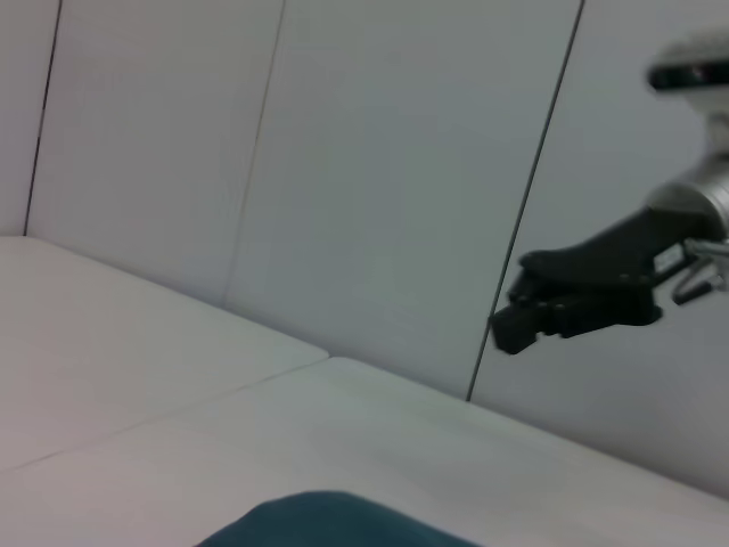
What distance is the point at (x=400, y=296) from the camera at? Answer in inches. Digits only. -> 34.6
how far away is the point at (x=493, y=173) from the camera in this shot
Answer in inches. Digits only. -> 32.1
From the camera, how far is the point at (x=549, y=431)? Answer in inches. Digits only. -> 32.1
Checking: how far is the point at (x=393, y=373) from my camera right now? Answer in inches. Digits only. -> 35.1
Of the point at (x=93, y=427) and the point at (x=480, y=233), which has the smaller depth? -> point at (x=93, y=427)
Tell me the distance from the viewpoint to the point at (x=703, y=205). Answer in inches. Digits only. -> 18.6
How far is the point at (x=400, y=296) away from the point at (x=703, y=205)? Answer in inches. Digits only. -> 17.7
